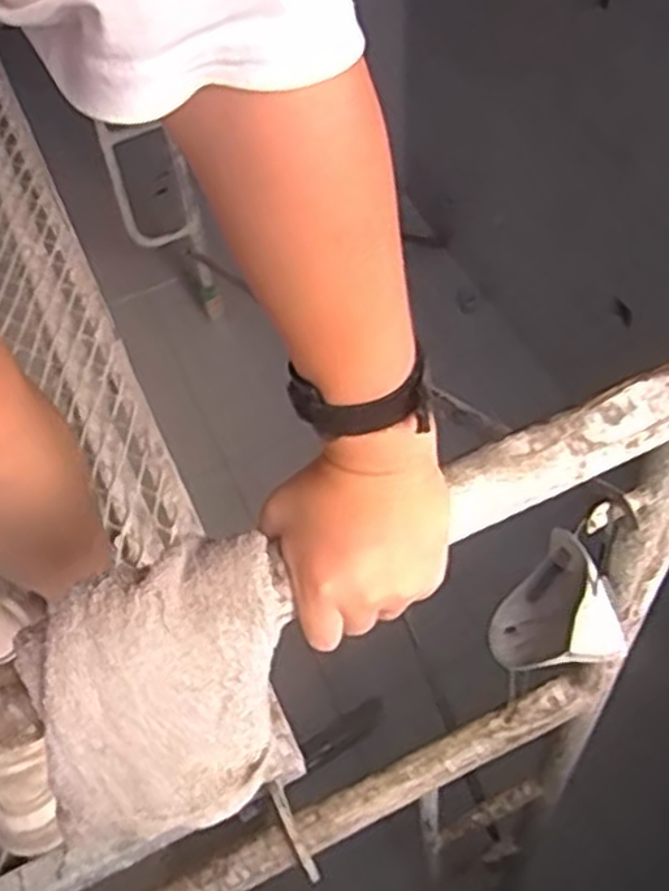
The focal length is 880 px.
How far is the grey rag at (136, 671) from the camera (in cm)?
44.9
